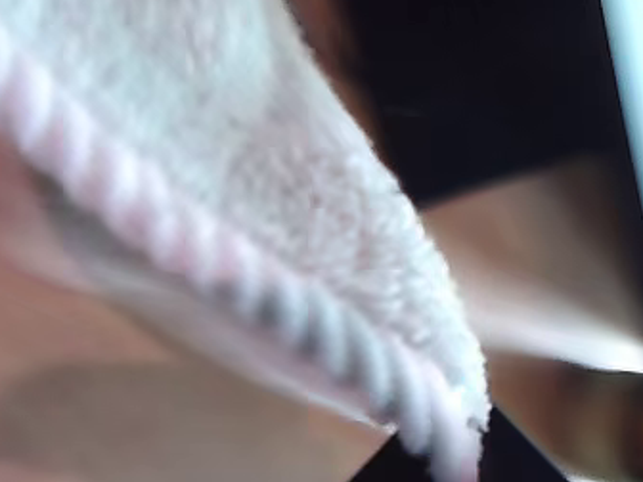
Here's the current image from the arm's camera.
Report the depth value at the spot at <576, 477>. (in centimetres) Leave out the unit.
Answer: 47.7
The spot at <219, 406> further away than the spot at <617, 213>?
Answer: No.
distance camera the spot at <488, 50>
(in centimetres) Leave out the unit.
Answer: 43.6
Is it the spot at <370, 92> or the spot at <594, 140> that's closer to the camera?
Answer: spot at <370, 92>
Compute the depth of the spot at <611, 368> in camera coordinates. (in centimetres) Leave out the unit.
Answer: 46.9
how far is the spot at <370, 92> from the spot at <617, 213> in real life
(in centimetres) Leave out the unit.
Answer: 19.3
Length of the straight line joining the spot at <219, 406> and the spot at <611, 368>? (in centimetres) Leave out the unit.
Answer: 22.9
